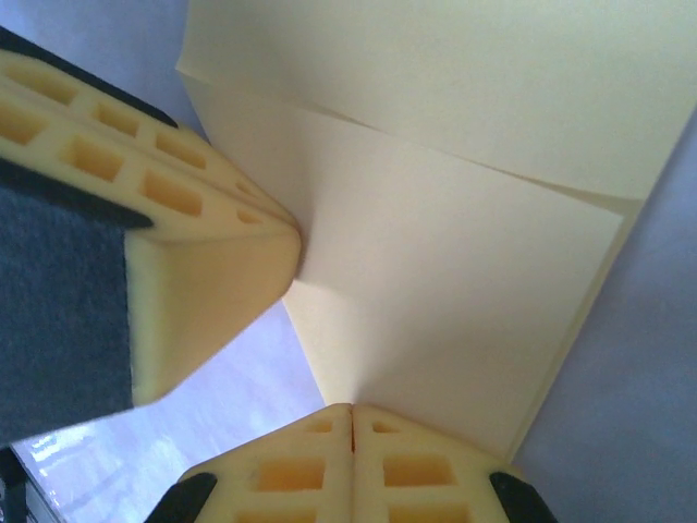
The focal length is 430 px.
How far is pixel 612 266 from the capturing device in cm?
6.0

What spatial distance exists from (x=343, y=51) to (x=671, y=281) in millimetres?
64

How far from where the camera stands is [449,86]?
0.07 meters

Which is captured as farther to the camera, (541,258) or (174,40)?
(174,40)

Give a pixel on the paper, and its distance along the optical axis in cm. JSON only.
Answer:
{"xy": [457, 251], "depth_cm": 7.3}

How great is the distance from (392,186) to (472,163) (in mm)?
15

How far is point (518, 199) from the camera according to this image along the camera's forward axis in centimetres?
6.6

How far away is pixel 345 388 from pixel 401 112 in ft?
0.19

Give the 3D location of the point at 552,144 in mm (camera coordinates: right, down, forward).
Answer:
(30, -18, 62)

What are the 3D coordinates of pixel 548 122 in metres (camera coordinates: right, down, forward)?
(0.029, -0.021, 0.061)

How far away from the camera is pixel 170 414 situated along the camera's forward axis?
5.43 inches

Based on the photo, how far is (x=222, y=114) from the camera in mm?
98

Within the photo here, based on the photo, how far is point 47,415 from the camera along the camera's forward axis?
2.60 inches

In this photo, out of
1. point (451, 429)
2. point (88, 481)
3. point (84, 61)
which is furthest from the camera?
point (88, 481)

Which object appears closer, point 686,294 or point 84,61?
point 686,294

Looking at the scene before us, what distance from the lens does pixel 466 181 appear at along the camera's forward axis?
7.0 centimetres

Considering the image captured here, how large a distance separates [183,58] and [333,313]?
0.233ft

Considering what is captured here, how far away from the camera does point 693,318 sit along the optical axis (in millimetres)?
56
